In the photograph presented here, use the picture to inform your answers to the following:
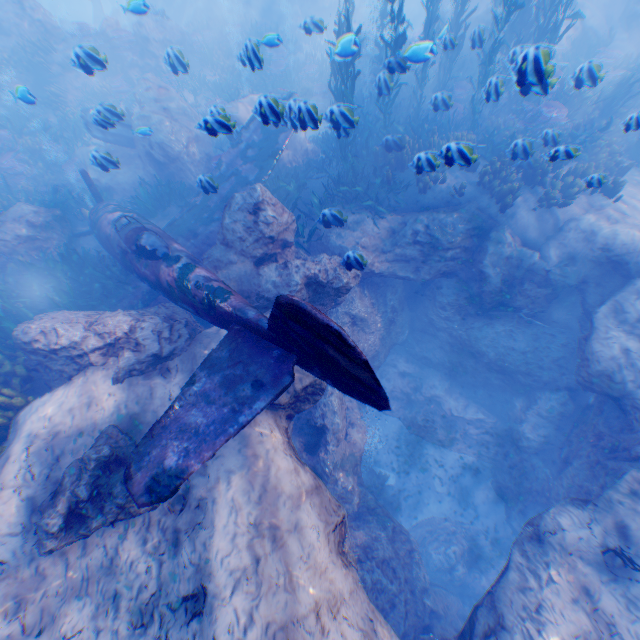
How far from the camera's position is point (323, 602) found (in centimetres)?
414

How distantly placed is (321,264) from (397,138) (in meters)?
4.98

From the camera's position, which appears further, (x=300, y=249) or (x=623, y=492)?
(x=300, y=249)

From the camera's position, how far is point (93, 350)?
6223mm

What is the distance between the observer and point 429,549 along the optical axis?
11062 mm

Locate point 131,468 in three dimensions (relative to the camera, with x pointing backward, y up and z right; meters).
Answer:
(-3.94, -1.83, -2.32)

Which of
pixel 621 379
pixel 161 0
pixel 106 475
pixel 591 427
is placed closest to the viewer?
pixel 106 475

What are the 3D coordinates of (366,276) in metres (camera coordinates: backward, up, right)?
(-9.83, 1.34, 1.43)

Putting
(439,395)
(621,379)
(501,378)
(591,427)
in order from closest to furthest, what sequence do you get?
(621,379)
(591,427)
(501,378)
(439,395)

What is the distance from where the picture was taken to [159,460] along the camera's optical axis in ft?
12.9

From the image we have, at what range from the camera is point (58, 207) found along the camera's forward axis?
11914mm

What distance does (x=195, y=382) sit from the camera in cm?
462

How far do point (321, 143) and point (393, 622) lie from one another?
14.9m

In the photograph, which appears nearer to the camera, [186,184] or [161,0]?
[186,184]

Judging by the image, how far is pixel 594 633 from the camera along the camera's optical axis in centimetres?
494

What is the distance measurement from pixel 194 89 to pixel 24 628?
20526 millimetres

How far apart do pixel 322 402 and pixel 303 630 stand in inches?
175

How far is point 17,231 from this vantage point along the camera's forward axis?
895cm

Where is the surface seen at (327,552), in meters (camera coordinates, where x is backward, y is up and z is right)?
(-4.56, -3.31, 0.11)

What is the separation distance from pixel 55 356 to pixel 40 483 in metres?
2.32

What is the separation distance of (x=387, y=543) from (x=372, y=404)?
20.2ft

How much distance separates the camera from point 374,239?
9.66 m
